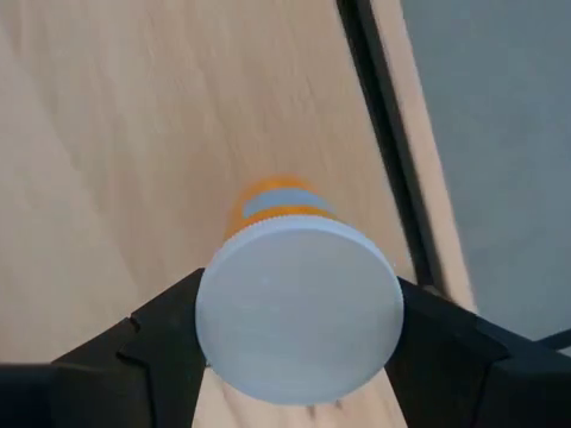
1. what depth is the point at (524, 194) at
I'd say 119.0 centimetres.
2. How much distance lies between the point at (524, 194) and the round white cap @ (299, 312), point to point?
Roughly 131.2 centimetres.
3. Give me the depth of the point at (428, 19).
Somewhere near 102.4 centimetres.
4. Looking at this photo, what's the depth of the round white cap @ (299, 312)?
Roughly 8.2 centimetres.
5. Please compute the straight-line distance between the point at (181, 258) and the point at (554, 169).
Best guess: 131.1 centimetres.
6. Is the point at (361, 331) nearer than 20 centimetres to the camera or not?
yes
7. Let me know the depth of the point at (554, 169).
Its depth is about 118.1 centimetres.
